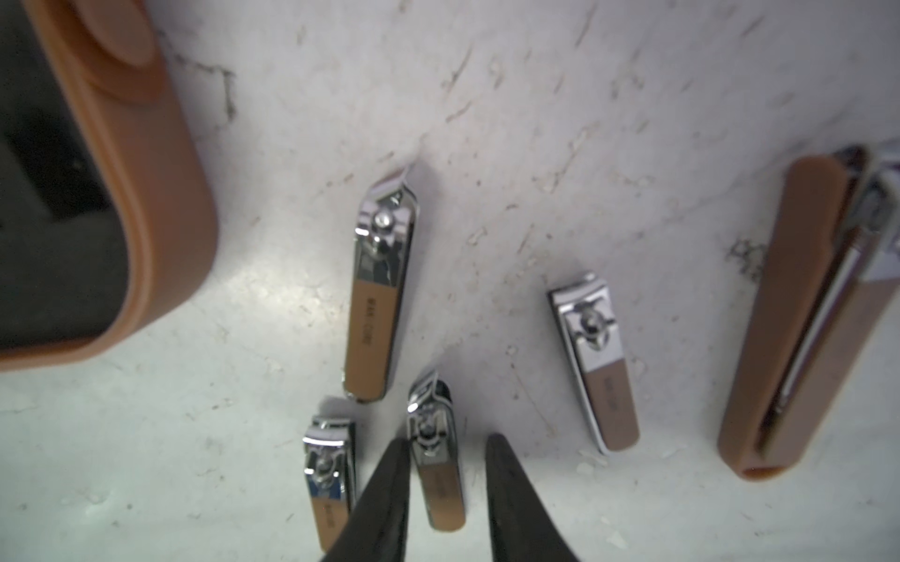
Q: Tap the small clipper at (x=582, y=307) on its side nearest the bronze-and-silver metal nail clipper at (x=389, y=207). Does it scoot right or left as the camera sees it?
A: Right.
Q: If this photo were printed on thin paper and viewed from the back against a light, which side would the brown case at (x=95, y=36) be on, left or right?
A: Right.
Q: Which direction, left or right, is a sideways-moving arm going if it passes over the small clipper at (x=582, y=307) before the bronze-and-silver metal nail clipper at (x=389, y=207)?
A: Left.
